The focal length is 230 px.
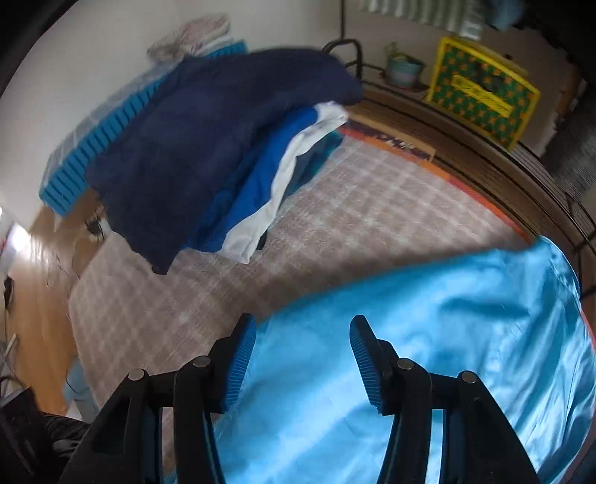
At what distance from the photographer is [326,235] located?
27.3 centimetres

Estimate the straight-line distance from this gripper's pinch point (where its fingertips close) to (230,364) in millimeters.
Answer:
56

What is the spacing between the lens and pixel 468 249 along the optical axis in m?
0.244

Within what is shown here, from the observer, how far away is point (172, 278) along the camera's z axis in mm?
276

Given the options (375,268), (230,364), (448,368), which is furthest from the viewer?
(375,268)

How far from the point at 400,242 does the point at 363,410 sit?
0.193m

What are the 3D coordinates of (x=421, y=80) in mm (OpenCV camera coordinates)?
(426, -622, 541)

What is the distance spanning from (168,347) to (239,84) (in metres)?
0.329

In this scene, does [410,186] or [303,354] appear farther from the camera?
[410,186]

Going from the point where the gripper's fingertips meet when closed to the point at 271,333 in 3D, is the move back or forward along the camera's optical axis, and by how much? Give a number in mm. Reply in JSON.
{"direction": "forward", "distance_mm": 75}

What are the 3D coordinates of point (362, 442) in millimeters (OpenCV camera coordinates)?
(60, 178, 160)

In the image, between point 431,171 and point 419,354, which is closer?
point 419,354

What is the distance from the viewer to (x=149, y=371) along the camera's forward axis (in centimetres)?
22.3

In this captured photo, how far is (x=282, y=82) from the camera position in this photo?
0.202 m

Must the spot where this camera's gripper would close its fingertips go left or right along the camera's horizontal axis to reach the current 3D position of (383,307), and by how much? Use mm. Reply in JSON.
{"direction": "right", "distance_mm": 76}

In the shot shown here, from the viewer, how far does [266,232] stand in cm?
27.5

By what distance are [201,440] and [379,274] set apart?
0.212 meters

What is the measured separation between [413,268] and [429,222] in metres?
0.090

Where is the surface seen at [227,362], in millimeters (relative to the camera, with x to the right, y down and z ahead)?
(-30, 43, 84)

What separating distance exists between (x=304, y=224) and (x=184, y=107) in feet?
0.702

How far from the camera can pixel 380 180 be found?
0.304 metres

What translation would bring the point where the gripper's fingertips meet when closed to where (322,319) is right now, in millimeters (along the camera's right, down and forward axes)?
(19, 20, 72)

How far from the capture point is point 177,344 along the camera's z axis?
235 millimetres

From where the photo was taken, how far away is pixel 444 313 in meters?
0.202

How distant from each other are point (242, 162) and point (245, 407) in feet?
0.754

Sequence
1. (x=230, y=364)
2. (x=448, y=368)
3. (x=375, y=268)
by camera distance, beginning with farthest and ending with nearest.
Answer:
(x=375, y=268) → (x=448, y=368) → (x=230, y=364)

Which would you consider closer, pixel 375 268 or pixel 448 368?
pixel 448 368
